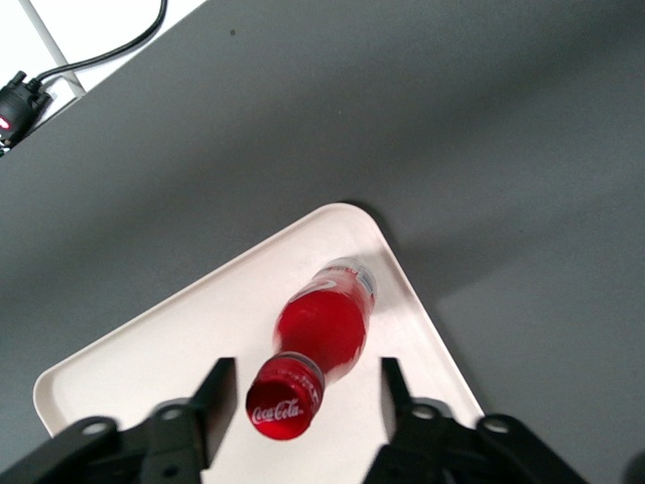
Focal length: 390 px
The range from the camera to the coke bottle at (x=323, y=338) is 0.181 meters.
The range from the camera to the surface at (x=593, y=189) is 0.282 meters.
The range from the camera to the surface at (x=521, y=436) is 0.093 meters.
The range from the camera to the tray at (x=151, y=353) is 0.353 meters.
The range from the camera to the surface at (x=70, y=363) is 0.367 meters.
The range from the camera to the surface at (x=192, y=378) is 0.350 meters.
